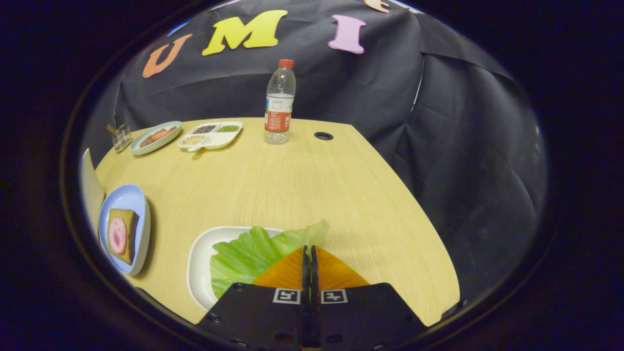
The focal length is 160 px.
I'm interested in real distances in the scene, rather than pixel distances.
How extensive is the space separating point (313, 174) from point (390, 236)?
185 millimetres

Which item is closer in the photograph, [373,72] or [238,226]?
[238,226]

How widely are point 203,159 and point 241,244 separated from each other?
0.255 metres

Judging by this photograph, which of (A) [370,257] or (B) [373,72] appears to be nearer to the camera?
(A) [370,257]

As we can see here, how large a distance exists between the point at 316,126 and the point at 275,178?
1.108 feet

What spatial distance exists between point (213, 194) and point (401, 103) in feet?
2.810

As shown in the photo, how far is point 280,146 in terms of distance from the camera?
0.371 meters

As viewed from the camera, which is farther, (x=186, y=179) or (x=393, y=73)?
(x=393, y=73)

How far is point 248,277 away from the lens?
113mm

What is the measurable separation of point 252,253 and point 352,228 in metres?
0.135

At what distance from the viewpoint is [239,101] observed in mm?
539

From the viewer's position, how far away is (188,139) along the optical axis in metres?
0.311

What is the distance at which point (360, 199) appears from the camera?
0.838ft

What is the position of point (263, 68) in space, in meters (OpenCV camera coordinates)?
(-0.218, -0.526, 0.461)

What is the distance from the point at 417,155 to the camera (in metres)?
0.640

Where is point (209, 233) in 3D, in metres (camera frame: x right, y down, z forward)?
(-0.129, 0.075, 0.145)

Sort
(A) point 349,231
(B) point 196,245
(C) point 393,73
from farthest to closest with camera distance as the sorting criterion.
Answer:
(C) point 393,73 → (A) point 349,231 → (B) point 196,245

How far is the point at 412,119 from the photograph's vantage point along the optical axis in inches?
24.61

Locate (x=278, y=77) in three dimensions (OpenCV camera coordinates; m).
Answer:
(-0.080, -0.246, 0.256)

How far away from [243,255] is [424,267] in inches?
9.51

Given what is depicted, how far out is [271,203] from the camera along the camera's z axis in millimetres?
220

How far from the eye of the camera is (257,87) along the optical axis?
0.516m

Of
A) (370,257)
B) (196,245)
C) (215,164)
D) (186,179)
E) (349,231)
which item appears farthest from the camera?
(215,164)
